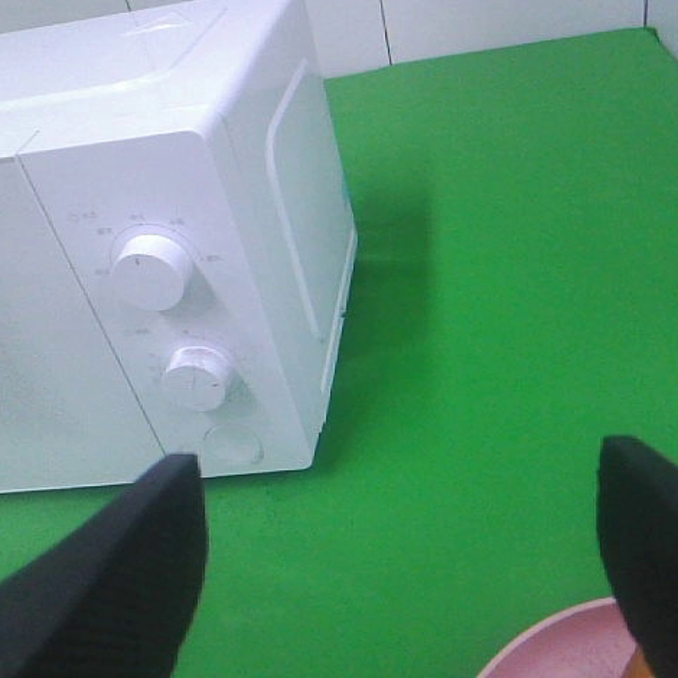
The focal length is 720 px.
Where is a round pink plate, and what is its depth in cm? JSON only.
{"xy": [580, 642], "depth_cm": 34.4}
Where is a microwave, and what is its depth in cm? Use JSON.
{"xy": [140, 224], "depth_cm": 35.4}
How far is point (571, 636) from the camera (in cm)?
34.3
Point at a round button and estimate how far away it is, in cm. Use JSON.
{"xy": [150, 274], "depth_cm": 35.9}
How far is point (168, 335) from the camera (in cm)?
39.8
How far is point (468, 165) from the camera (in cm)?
74.9
